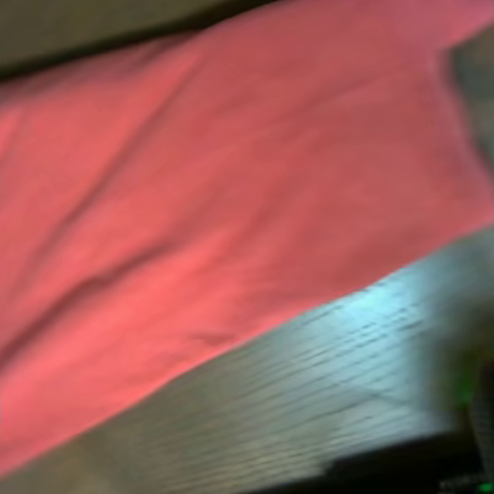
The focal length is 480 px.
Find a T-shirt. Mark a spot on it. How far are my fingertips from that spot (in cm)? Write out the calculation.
Where the fingertips would meet: at (228, 401), depth ≈ 9.5 cm
T-shirt: at (125, 204), depth ≈ 27.1 cm
Forward = object depth - fingertip depth = 27.1 - 9.5 = 17.6 cm
Right of the fingertips ≈ -5.8 cm
Down from the fingertips ≈ -4.6 cm
Distance = √(forward² + right² + down²) = √(17.6² + (-5.8)² + (-4.6)²) = 19.1 cm
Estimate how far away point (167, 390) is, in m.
0.324
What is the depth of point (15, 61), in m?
0.274
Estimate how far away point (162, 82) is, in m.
0.241
